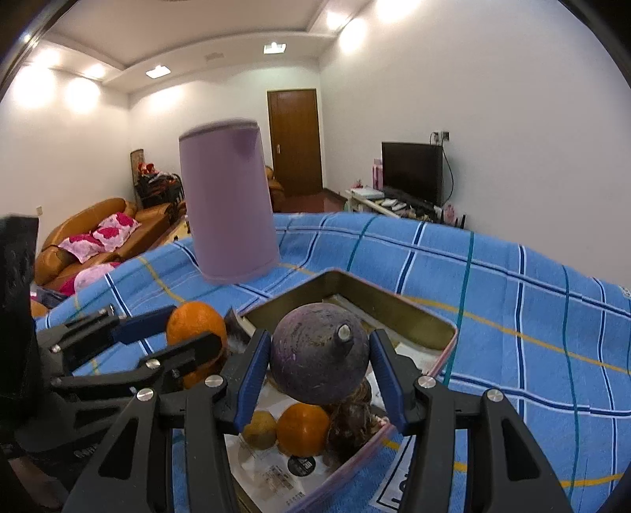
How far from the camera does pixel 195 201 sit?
29.3cm

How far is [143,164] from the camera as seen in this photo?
290.5cm

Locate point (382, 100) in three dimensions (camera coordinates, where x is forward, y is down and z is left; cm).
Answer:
(193.2, -172.9, -65.1)

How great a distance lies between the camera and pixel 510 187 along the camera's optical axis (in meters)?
0.986

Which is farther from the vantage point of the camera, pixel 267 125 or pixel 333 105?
pixel 267 125

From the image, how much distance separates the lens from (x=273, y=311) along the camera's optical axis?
0.720 feet

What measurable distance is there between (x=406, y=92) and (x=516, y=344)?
87.10 inches

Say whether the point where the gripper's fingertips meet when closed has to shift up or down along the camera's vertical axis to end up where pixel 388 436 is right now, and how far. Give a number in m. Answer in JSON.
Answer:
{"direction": "down", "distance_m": 0.065}

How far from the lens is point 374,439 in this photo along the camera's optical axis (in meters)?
0.103

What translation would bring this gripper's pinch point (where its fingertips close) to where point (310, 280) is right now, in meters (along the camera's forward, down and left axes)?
(0.112, -0.028, 0.009)

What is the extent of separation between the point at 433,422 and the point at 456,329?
0.134 meters

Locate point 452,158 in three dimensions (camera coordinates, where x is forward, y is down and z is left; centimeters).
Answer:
(137.4, -79.1, -94.4)

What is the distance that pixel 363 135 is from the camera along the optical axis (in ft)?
8.265

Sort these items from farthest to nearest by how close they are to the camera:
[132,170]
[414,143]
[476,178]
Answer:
[132,170], [414,143], [476,178]

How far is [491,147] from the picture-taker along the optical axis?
102.6 centimetres

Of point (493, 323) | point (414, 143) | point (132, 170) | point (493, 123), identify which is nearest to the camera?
point (493, 323)

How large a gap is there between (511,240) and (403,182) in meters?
1.037

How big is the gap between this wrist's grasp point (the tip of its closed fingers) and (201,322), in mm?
76

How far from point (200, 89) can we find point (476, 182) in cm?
435.2

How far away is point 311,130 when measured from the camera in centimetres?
378.6

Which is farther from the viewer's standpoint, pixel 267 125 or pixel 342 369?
pixel 267 125

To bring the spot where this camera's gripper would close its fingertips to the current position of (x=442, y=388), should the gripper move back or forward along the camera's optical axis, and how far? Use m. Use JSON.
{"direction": "back", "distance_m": 0.061}

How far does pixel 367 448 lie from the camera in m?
0.099

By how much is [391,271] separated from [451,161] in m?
1.594

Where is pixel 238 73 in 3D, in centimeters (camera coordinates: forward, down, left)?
(299.8, -344.3, 138.9)

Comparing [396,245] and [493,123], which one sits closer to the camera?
[396,245]

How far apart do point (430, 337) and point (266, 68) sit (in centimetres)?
473.9
